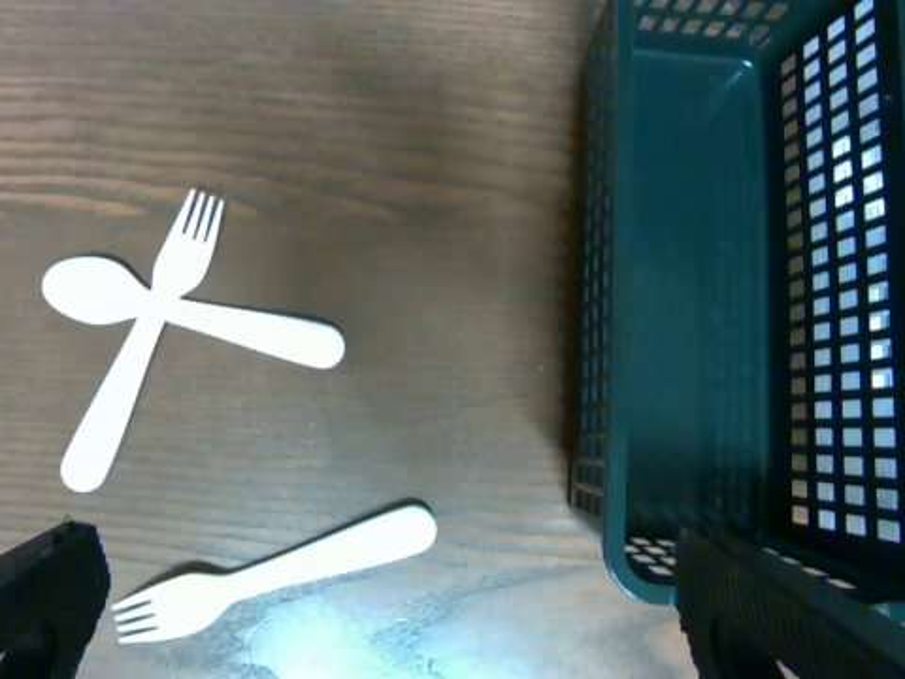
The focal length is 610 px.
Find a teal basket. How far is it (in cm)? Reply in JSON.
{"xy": [760, 414], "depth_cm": 31.5}
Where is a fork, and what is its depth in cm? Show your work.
Position in the image: (178, 606)
Edge pixels: (118, 627), (435, 521)
Apparent size = sqrt((435 - 118)**2 + (627 - 521)**2) = 334 px
Physical size ~ 16.0 cm
Depth = focal length * physical size / apparent size = 610 * 16.0 / 334 = 29.2 cm
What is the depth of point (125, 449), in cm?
30.5
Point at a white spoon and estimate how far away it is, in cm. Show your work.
Position in the image: (95, 291)
Edge pixels: (44, 280), (342, 338)
Apparent size = sqrt((342 - 44)**2 + (338 - 280)**2) = 304 px
Physical size ~ 15.9 cm
Depth = focal length * physical size / apparent size = 610 * 15.9 / 304 = 31.9 cm
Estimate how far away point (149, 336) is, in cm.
31.4
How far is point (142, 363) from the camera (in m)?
0.31
